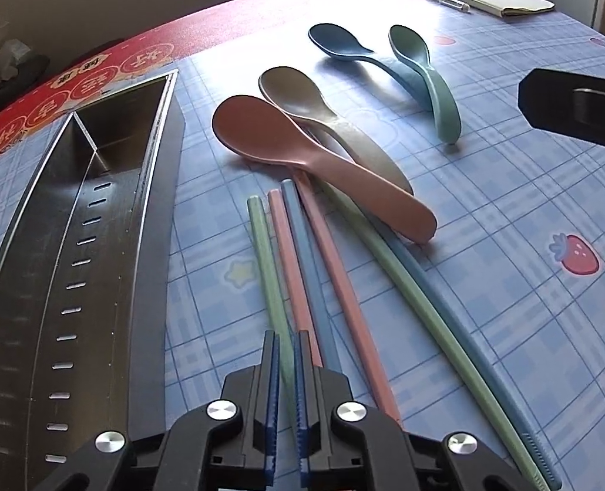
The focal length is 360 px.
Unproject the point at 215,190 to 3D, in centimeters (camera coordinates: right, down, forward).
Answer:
(-4.9, -3.1, 19.9)

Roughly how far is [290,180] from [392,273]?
7.7 centimetres

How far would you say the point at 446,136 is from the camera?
0.193 m

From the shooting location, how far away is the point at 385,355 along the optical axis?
0.433 feet

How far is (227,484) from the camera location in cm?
6.5

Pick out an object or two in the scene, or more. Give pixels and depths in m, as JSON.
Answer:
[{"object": "pale green chopstick", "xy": [267, 269], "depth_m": 0.160}, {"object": "long perforated steel tray", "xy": [53, 304], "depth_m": 0.166}]

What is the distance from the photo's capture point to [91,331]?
15.3 centimetres

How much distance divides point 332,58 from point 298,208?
181 millimetres

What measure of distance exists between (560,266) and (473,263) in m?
0.048

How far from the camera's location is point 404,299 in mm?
145

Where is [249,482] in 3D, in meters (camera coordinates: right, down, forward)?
(-0.011, 0.051, 0.065)

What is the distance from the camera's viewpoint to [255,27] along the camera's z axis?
0.365 metres

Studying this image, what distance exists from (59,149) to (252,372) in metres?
0.211

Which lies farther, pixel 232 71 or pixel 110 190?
pixel 232 71

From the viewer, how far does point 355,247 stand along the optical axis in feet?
0.537

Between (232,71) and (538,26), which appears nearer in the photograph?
(232,71)

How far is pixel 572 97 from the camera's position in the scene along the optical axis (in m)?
0.072

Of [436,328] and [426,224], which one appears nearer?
[436,328]
